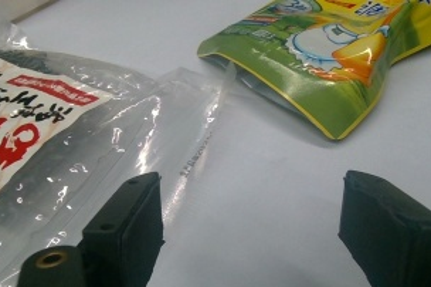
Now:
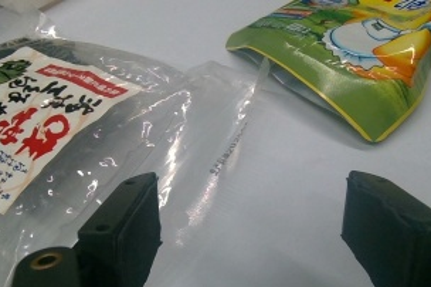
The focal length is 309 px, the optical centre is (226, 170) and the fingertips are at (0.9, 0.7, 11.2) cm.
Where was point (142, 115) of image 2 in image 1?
[112, 121]
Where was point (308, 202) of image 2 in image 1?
[275, 200]
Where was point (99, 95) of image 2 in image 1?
[70, 104]
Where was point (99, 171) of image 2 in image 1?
[70, 177]
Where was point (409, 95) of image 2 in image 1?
[367, 95]
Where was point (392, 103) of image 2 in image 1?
[351, 102]
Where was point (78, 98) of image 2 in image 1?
[49, 107]
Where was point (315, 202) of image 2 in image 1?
[281, 200]
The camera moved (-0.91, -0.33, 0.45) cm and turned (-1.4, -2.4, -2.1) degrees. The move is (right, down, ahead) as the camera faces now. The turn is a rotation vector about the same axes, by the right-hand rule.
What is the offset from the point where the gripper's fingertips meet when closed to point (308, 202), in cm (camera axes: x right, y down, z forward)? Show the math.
Match in image 1: (275, 200)
Lens distortion: small
With the camera's turn undone = (275, 200) rotated by (1.4, 2.4, 2.1) degrees = (287, 195)
Disparity in x = 287 − 308 = -21 px
Pixels from centre = 287 − 226 = 61 px
Depth = (focal length × move right − pixels from centre × move ahead) / disparity = (309 × (-0.91) − 61 × 0.45) / (-21) = (-281.19 − 27.45) / (-21) = -308.64 / (-21) = 14.7 cm
Right of the camera = (x − centre x) × depth / focal length = (308 − 226) × 14.7 / 309 = 3.9 cm
Down from the camera = (y − centre y) × depth / focal length = (202 − 170) × 14.7 / 309 = 1.5 cm
Offset = (right, down, depth) − fingertips = (3.9, 1.5, 14.7) − (0.9, 0.7, 11.2) = (3.0, 0.8, 3.5) cm
Between the fingers? no
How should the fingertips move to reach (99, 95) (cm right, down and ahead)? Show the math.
Match in image 1: (70, 104)
Lens distortion: small, but the parallax is too slight for a reliable depth
Depth by eye ≈ 18.4 cm
Right of the camera = (x − centre x) × depth / focal length = (99 − 226) × 18.4 / 309 = -7.6 cm
Down from the camera = (y − centre y) × depth / focal length = (95 − 170) × 18.4 / 309 = -4.5 cm
Offset = (right, down, depth) − fingertips = (-7.6, -4.5, 18.4) − (0.9, 0.7, 11.2) = (-8.5, -5.2, 7.2) cm
Between the fingers? no
